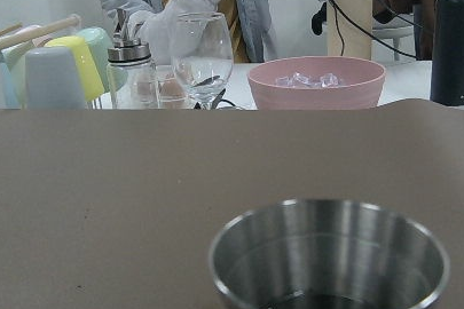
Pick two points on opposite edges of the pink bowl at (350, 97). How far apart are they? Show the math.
Physical span ≈ 17.8 cm
Edge pixels: (249, 82), (383, 82)
Apparent span = 383 - 249 = 134 px
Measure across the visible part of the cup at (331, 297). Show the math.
Physical span ≈ 3.9 cm
Edge pixels: (220, 297), (438, 297)
Apparent span = 438 - 220 = 218 px
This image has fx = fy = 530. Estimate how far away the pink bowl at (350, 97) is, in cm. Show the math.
Distance from the camera = focal length · physical span / apparent span = 530 · 17.8 / 134 = 70.4 cm
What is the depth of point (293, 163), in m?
0.438
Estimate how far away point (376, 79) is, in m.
0.696
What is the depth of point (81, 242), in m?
0.337
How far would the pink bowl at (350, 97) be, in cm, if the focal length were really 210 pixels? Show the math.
Distance from the camera = focal length · physical span / apparent span = 210 · 17.8 / 134 = 27.9 cm
